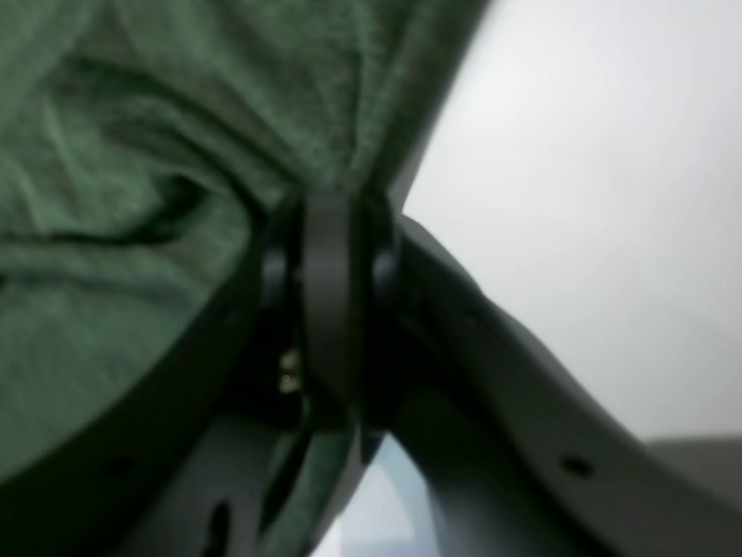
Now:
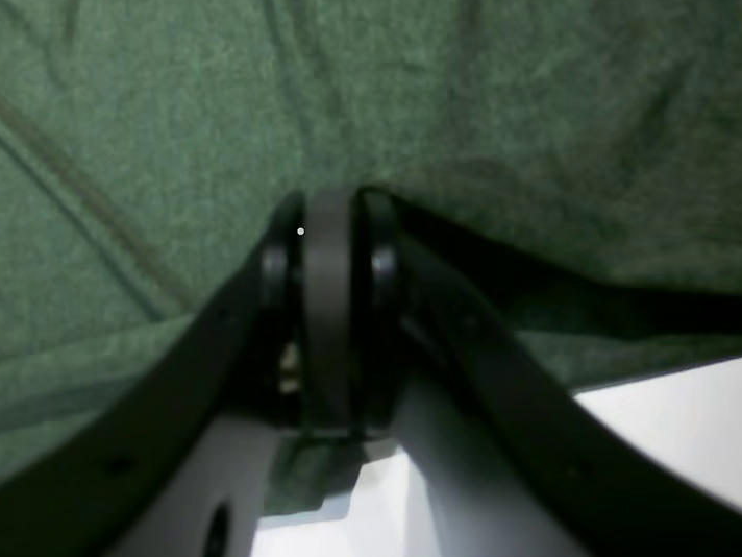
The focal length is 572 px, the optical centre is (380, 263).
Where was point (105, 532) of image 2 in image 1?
on the gripper
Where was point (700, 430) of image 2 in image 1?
out of view
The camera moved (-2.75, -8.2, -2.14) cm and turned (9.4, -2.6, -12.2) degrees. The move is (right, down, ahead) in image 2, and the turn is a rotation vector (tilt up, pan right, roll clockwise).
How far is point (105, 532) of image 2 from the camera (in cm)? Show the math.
Match in image 1: it moves with the camera, so can't triangulate
Estimated depth ≈ 4.9 cm
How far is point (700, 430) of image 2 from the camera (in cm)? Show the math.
Match in image 1: out of view, so can't triangulate
Estimated depth ≈ 14.7 cm
